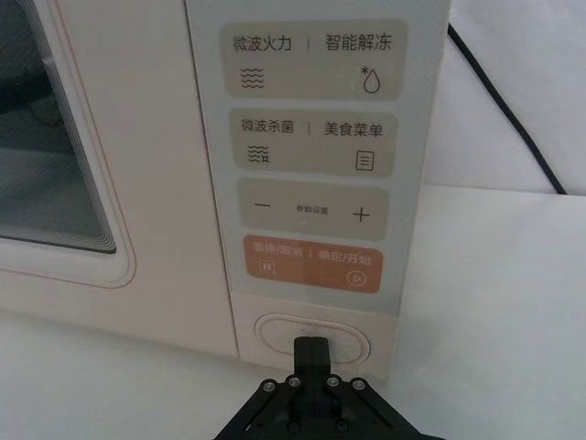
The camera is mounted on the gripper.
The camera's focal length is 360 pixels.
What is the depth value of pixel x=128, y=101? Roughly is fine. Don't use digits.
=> Five inches.
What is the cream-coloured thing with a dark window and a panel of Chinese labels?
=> It is a microwave oven.
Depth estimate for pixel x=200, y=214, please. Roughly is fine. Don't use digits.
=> Six inches.
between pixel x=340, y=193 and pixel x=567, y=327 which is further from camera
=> Pixel x=567, y=327.
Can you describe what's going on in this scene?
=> A black gripper is reaching toward the oval button at the bottom of a microwave's control panel. The panel has beige touch areas and one orange one, all labelled in Chinese. The microwave sits on a white surface, with a black cord running behind it on the right.
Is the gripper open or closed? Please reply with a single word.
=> Closed
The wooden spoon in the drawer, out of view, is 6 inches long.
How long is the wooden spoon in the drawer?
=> 6 inches long
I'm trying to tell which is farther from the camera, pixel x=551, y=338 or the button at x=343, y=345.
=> Pixel x=551, y=338.
